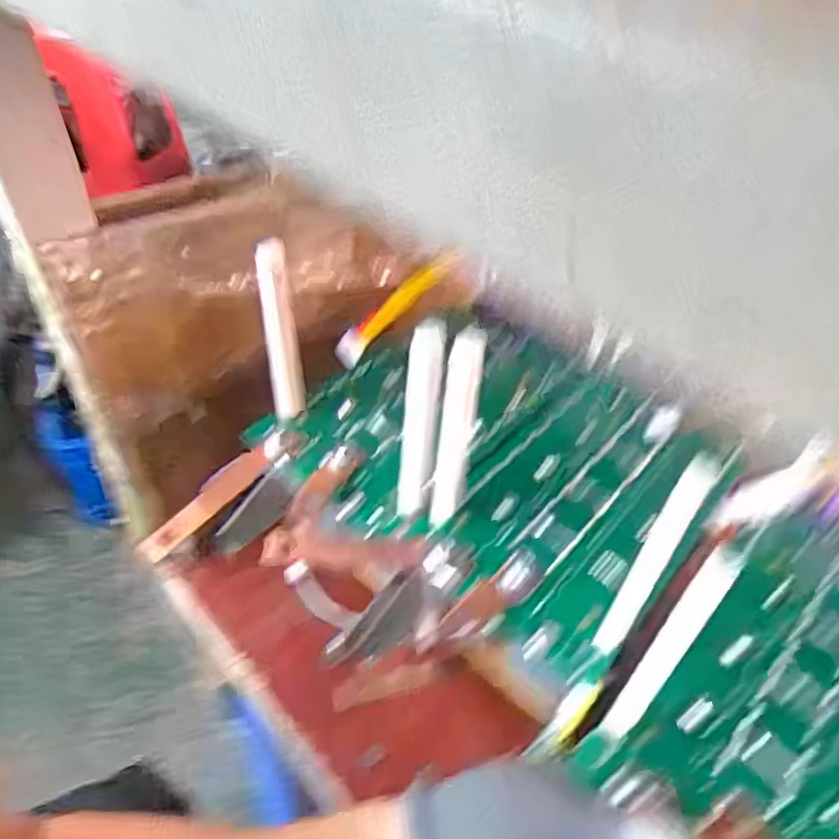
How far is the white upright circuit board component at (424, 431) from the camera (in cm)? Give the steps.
Endpoints: (430, 318), (411, 517)
Actual span ~ 11.1 cm
Span in the image = sqrt((430 - 411)**2 + (517 - 318)**2) = 200 px
Focal length ~ 640 px
Depth = focal length * actual span / span in the image = 640 * 11.1 / 200 = 35.5 cm
